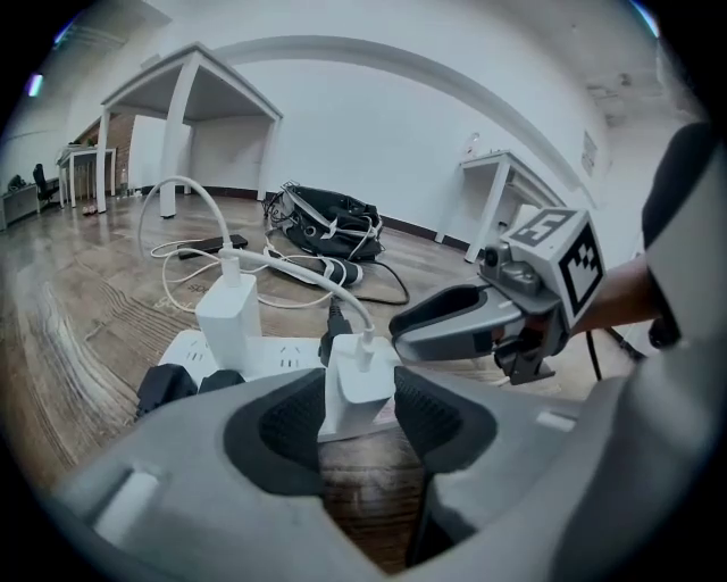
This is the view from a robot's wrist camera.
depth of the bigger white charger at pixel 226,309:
8.5 cm.
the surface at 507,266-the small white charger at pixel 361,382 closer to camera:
The small white charger at pixel 361,382.
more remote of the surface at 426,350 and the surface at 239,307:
The surface at 426,350.
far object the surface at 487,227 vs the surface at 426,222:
The surface at 426,222.
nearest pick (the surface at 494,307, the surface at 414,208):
The surface at 494,307.
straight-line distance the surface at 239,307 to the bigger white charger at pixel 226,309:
0.8 cm.
